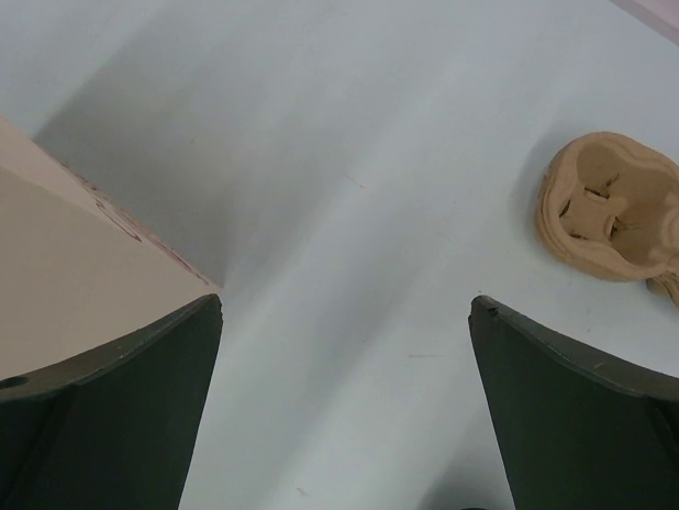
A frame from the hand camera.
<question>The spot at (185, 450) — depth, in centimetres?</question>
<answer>The spot at (185, 450) has a depth from the camera of 11.8 cm.</answer>
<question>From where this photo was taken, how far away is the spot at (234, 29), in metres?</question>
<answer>The estimated depth of the spot at (234, 29) from the camera is 0.396 m.</answer>
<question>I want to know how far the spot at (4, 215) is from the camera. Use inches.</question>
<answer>The spot at (4, 215) is at a depth of 4.6 in.</answer>
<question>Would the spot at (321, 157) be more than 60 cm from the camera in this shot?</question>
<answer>No.</answer>
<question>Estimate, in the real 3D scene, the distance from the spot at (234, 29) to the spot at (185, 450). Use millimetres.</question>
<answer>The distance separating the spot at (234, 29) and the spot at (185, 450) is roughly 386 mm.</answer>
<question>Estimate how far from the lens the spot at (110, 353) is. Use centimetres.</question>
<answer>From where the picture was taken, the spot at (110, 353) is about 9.5 cm away.</answer>
